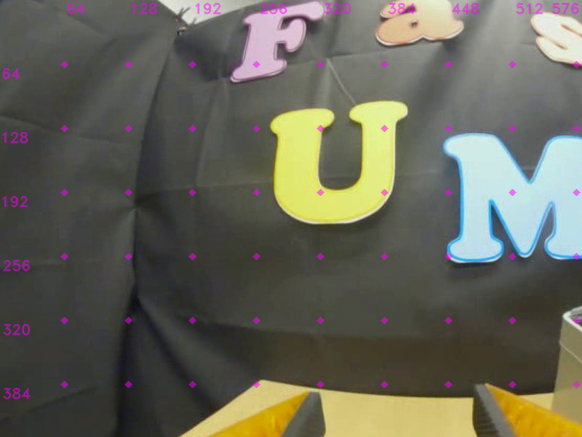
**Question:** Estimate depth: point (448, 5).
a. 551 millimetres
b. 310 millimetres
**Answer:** a.

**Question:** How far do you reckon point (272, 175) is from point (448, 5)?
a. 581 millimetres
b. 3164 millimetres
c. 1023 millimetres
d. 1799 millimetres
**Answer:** a.

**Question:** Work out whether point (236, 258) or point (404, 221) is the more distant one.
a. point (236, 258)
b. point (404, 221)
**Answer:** a.

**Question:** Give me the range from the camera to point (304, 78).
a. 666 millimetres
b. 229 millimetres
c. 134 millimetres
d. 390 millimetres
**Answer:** a.

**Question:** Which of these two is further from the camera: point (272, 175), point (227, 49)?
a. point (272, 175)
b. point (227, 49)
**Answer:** b.

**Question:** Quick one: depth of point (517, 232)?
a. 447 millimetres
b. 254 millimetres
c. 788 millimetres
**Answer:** a.

